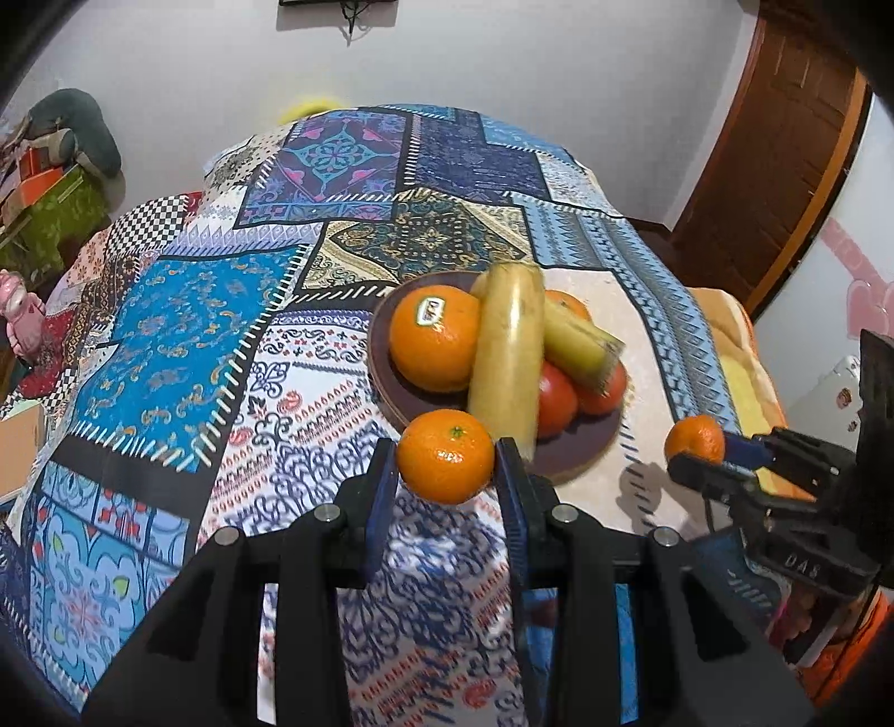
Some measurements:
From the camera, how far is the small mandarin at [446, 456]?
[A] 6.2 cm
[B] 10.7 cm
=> [B]
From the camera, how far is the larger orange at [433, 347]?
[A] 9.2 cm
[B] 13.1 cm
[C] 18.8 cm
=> [C]
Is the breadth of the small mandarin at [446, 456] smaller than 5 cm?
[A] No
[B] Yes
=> [B]
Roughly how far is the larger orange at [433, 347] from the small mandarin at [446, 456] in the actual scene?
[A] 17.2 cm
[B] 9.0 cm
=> [B]
